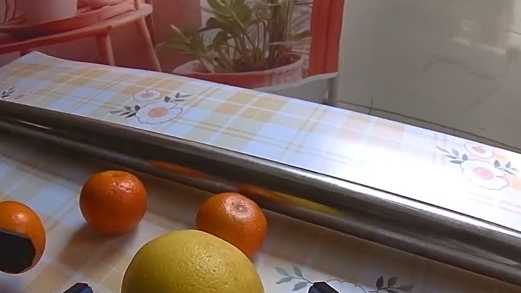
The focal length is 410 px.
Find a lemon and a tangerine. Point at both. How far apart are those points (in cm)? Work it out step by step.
Lemon: at (191, 292), depth ≈ 13.7 cm
Tangerine: at (112, 199), depth ≈ 21.4 cm
Gap in the image plane ≈ 5.4 cm
Depth gap = 21.4 - 13.7 = 7.7 cm
Distance = sqrt(gap in the image plane^2 + depth gap^2) = sqrt(5.4^2 + 7.7^2) = 9.4 cm
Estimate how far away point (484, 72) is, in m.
0.97
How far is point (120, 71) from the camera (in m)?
0.43
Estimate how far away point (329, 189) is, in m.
0.20
